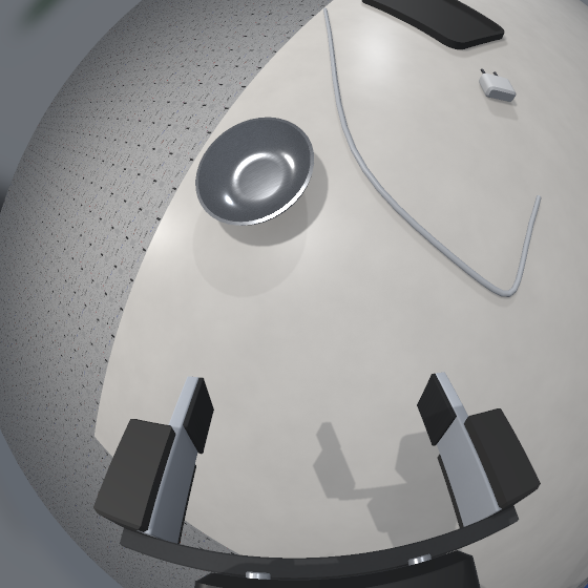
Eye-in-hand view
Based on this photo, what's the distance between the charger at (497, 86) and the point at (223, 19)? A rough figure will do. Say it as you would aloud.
two thousand two hundred twenty-two millimetres
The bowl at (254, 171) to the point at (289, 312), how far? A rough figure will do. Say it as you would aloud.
one hundred thirty-seven millimetres
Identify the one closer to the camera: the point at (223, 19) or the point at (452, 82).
the point at (452, 82)
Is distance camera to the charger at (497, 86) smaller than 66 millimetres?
no
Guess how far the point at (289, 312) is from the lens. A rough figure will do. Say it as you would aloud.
two hundred twenty-one millimetres
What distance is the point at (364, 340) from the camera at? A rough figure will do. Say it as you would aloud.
two hundred six millimetres
